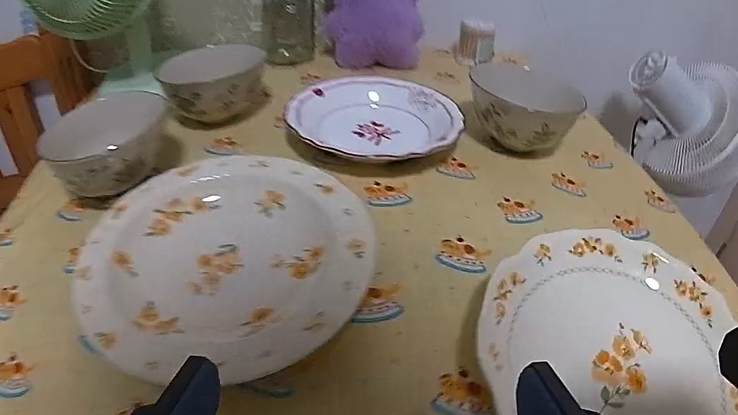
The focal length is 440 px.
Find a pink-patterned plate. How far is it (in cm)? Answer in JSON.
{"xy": [363, 119], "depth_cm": 45.4}
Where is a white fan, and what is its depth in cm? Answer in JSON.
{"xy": [701, 134], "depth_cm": 58.3}
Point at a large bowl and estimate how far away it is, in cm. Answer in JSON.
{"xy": [123, 157], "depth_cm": 29.7}
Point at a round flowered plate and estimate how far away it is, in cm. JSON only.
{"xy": [241, 262], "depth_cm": 29.6}
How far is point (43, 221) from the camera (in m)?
0.33
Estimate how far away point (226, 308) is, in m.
0.27
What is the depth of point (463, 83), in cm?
56.0
